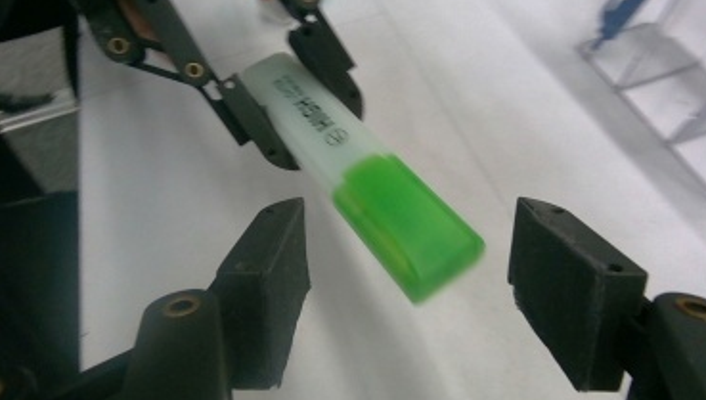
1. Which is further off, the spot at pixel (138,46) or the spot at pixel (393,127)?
spot at pixel (393,127)
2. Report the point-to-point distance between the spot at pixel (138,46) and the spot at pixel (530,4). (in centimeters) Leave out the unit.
24.8
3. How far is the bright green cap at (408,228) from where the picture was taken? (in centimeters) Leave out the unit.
11.2
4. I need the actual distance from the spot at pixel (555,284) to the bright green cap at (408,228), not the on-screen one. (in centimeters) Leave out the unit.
4.2
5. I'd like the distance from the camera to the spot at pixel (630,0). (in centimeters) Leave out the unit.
20.3
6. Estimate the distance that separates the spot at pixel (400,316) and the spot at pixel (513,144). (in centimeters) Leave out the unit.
11.0
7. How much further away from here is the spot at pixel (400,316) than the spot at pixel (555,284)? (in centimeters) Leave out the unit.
9.5
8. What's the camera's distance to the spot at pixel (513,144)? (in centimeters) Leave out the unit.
21.6
